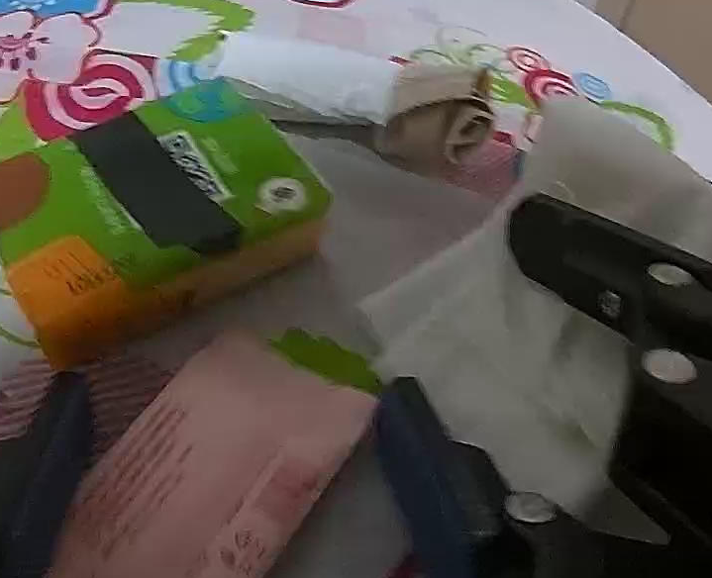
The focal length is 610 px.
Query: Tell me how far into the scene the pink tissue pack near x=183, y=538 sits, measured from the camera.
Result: It's roughly 0.100 m from the lens.
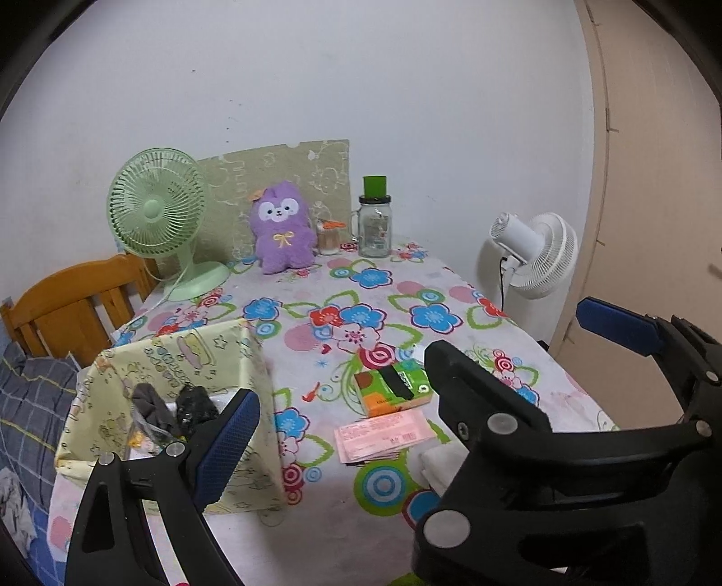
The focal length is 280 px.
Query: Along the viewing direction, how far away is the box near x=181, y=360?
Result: Looks like 0.243 m.
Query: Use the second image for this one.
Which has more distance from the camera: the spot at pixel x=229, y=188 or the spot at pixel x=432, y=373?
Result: The farther one is the spot at pixel x=229, y=188.
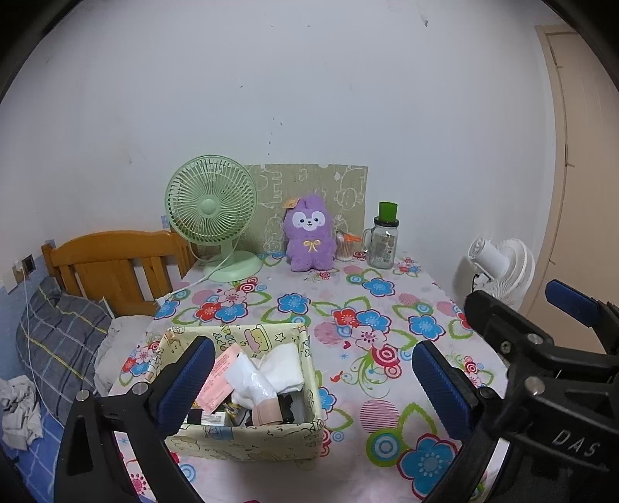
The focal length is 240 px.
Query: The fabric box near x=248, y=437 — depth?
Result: Estimated at 0.171 m.
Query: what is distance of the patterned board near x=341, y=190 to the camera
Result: Its depth is about 0.709 m.
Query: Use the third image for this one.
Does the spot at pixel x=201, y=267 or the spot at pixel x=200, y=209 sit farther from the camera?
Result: The spot at pixel x=201, y=267 is deeper.
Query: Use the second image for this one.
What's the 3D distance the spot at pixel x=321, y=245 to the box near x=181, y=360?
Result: Straight line: 0.472 m.
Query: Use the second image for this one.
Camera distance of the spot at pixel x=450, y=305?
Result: Estimated at 0.449 m.
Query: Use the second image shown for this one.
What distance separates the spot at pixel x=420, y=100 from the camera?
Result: Roughly 0.576 m from the viewpoint.
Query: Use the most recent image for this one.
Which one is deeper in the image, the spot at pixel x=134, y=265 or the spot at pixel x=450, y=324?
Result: The spot at pixel x=134, y=265 is the farther one.
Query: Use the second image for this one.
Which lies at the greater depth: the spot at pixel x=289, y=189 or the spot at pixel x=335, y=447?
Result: Looks like the spot at pixel x=289, y=189.
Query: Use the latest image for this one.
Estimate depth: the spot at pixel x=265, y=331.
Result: 0.304 m.
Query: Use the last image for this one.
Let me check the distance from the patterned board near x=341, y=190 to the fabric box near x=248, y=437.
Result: Roughly 0.687 m.
